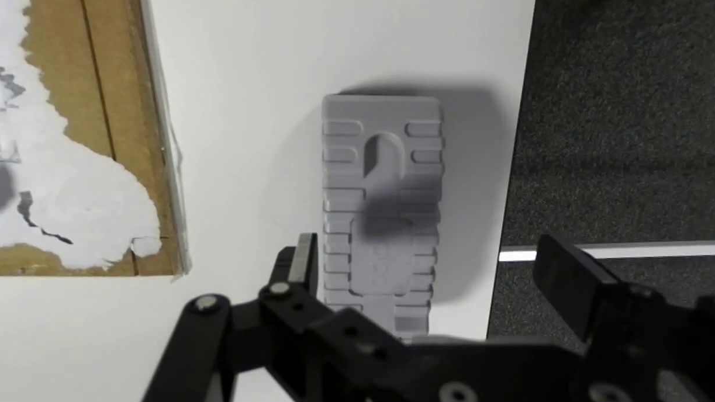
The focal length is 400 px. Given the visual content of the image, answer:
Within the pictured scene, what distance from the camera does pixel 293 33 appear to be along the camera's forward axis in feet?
0.66

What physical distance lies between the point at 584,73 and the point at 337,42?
939 millimetres

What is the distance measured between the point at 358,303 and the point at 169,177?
12.7 cm

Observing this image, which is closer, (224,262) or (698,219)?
(224,262)

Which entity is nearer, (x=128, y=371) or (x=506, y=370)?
(x=506, y=370)

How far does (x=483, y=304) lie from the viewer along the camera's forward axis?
0.26 m

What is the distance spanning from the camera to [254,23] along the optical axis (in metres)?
0.20

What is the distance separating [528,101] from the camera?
0.96 meters

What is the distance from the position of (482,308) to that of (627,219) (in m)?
1.04

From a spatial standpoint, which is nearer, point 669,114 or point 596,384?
point 596,384

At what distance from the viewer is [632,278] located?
114.7 cm

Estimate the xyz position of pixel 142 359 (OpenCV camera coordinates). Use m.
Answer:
(-0.145, 0.107, 0.268)

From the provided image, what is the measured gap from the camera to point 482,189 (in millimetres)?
235

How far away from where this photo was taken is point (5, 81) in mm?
200

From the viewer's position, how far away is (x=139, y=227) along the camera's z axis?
0.23 m

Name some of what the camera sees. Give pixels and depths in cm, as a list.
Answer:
- brown-and-white cardboard sheet (80, 118): 20.8 cm
- white counter (237, 107): 21.3 cm
- ridged grey block (383, 212): 17.7 cm

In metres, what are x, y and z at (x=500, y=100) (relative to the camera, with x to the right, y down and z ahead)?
(0.077, -0.054, 0.217)

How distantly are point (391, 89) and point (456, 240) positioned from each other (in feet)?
0.33
